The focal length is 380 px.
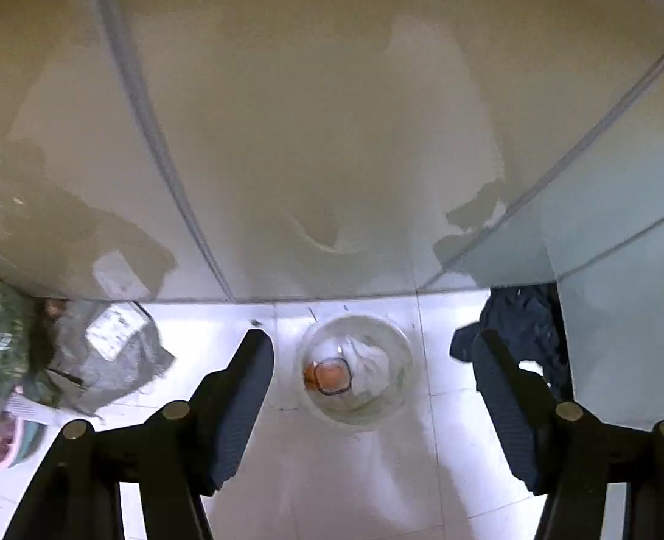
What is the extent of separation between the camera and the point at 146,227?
36.1 centimetres

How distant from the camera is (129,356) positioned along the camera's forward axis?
58.8cm

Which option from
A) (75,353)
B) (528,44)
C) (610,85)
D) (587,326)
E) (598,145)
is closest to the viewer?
(528,44)

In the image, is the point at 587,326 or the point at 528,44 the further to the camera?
the point at 587,326

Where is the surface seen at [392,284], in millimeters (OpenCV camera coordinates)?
(107, 27, 654)

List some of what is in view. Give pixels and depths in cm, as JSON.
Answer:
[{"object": "tiled floor", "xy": [372, 489], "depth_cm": 61.1}, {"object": "white bin", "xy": [353, 367], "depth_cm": 64.2}, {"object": "cabinet doors", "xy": [311, 92], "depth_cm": 20.6}]

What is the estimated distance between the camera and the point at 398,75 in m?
0.19

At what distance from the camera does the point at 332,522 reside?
58.3 cm

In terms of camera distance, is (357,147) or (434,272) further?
(434,272)

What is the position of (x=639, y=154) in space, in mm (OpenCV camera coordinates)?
(304, -111, 265)

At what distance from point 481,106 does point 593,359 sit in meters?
0.63

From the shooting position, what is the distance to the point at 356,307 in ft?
2.37

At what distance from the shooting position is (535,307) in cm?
71.7

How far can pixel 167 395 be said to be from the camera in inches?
24.55

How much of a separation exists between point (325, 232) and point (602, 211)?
365 mm

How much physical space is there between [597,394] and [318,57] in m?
0.76

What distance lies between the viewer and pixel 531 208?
1.254 ft

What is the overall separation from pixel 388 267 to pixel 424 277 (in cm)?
10.4
